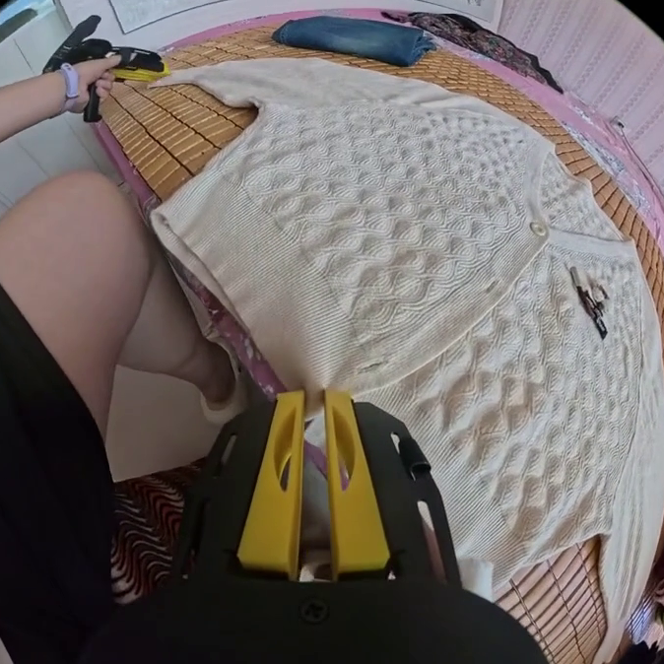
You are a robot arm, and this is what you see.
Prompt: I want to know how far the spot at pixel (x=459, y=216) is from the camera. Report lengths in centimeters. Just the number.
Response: 23.0

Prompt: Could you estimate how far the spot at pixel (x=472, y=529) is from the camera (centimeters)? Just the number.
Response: 14.8

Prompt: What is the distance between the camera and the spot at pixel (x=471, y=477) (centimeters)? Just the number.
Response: 15.9

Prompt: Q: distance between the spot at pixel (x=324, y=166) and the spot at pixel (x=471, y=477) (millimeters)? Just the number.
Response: 278

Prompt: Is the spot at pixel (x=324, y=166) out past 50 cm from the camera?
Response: Nope

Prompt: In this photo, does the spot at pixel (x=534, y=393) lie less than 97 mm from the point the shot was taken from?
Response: Nope

